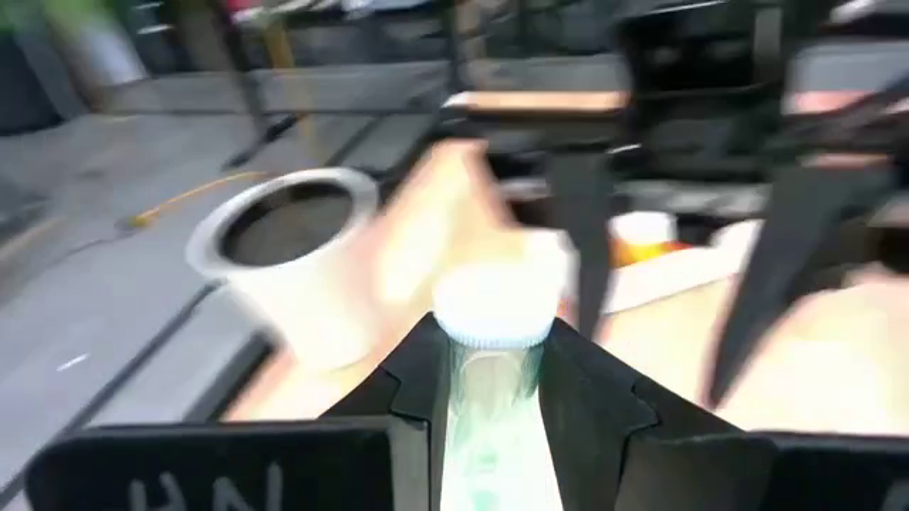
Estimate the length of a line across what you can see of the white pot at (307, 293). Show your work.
Real span ≈ 14.2 cm
Edges: (281, 177), (283, 340)
Apparent span = sqrt((283 - 281)^2 + (340 - 177)^2) = 163 px
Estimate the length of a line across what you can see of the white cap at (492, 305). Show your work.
Real span ≈ 2.6 cm
Edges: (433, 305), (557, 305)
Apparent span = 557 - 433 = 124 px
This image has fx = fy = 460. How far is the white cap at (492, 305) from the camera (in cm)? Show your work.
Distance = focal length * real span / apparent span = 460 * 2.6 / 124 = 9.6 cm
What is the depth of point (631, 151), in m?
0.18
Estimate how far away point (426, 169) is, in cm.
66.1
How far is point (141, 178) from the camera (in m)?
2.79
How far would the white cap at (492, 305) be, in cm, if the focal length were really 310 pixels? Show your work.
Distance = focal length * real span / apparent span = 310 * 2.6 / 124 = 6.5 cm
